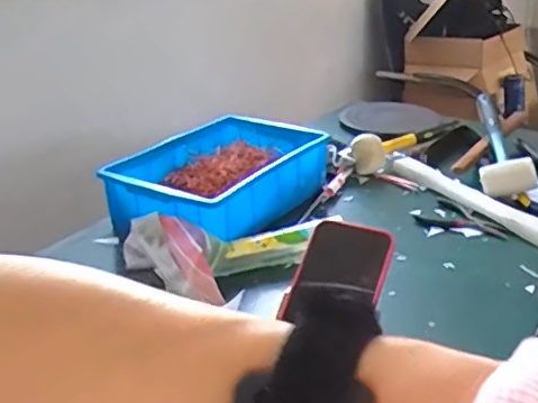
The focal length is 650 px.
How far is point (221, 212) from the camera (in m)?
0.89
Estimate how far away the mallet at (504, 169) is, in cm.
103.2
